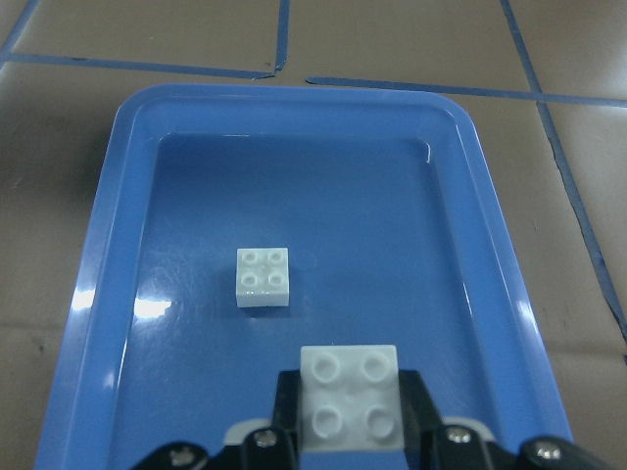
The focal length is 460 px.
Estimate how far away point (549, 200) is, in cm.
35.4
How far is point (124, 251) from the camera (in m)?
0.290
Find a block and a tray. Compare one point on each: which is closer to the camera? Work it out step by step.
Block: at (262, 283), depth ≈ 27.5 cm
Tray: at (368, 181), depth ≈ 34.7 cm
Depths: 27.5 < 34.7
Answer: block
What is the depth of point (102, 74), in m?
0.386
